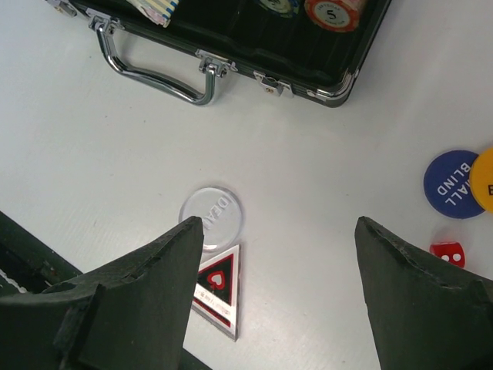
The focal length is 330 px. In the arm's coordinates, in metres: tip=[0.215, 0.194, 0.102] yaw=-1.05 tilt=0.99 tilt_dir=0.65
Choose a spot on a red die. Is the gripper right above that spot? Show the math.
Red die: at (449, 250)
Where the gripper would land: (305, 219)
Error right in the picture ≈ 0.096 m
Error up in the picture ≈ -0.019 m
Picture right, in the arm's axes = (cos(yaw), sin(yaw)) = (cos(-1.05), sin(-1.05)) = (0.498, -0.867)
Picture up, in the arm's axes = (-sin(yaw), cos(yaw)) = (0.867, 0.498)
Move = error right × picture right + error up × picture up = 0.096 × (0.498, -0.867) + (-0.019) × (0.867, 0.498) = (0.031, -0.093) m
New position = tip + move = (0.215, 0.194) + (0.031, -0.093) = (0.246, 0.101) m
Length of the move = √(0.031² + (-0.093)²) = 0.098 m
Lined up (within 0.02 m)? 0.098 ≥ 0.02, so no
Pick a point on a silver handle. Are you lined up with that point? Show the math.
Silver handle: at (213, 67)
Where the gripper would land: (305, 219)
Error right in the picture ≈ -0.062 m
Error up in the picture ≈ 0.108 m
Picture right, in the arm's axes = (cos(yaw), sin(yaw)) = (cos(-1.05), sin(-1.05)) = (0.498, -0.867)
Picture up, in the arm's axes = (-sin(yaw), cos(yaw)) = (0.867, 0.498)
Move = error right × picture right + error up × picture up = -0.062 × (0.498, -0.867) + 0.108 × (0.867, 0.498) = (0.063, 0.108) m
New position = tip + move = (0.215, 0.194) + (0.063, 0.108) = (0.278, 0.302) m
Length of the move = √(0.063² + 0.108²) = 0.125 m
Lined up (within 0.02 m)? 0.125 ≥ 0.02, so no
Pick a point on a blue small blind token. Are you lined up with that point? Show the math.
Blue small blind token: at (447, 186)
Where the gripper would land: (305, 219)
Error right in the picture ≈ 0.099 m
Error up in the picture ≈ 0.023 m
Picture right, in the arm's axes = (cos(yaw), sin(yaw)) = (cos(-1.05), sin(-1.05)) = (0.498, -0.867)
Picture up, in the arm's axes = (-sin(yaw), cos(yaw)) = (0.867, 0.498)
Move = error right × picture right + error up × picture up = 0.099 × (0.498, -0.867) + 0.023 × (0.867, 0.498) = (0.069, -0.074) m
New position = tip + move = (0.215, 0.194) + (0.069, -0.074) = (0.284, 0.120) m
Length of the move = √(0.069² + (-0.074)²) = 0.101 m
Lined up (within 0.02 m)? 0.101 ≥ 0.02, so no
